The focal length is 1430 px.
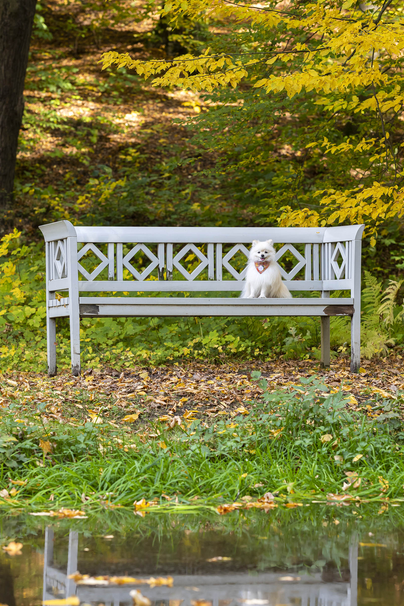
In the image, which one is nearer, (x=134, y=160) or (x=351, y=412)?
(x=351, y=412)

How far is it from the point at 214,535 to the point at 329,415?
2.41 metres

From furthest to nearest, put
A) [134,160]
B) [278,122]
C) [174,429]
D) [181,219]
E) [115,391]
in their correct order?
[134,160] → [181,219] → [278,122] → [115,391] → [174,429]

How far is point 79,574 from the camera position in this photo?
4.48 meters

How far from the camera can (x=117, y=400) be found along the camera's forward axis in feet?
32.4

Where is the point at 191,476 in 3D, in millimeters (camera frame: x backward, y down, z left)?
(-6806, 830, 51)

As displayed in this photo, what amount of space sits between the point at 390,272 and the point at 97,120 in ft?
35.6

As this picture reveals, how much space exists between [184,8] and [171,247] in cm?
261

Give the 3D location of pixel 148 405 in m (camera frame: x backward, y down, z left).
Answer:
(-9.64, 0.69, 0.36)

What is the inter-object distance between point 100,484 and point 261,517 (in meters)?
0.95

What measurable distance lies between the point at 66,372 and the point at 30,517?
7.10 m

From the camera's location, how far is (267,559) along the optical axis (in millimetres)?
4884

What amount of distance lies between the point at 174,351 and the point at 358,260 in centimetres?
218

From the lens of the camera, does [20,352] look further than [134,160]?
No

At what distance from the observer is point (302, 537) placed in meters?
5.43

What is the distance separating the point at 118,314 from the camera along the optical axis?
1232cm

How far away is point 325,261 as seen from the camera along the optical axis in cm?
1448

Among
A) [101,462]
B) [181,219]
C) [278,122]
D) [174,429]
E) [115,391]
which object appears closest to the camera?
[101,462]

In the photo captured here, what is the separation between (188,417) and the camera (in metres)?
8.80

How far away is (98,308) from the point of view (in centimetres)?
1237

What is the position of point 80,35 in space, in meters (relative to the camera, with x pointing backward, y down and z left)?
(-37.30, -6.98, 3.18)

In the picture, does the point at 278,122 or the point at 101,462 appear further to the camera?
the point at 278,122

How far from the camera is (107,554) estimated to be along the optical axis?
16.3 feet
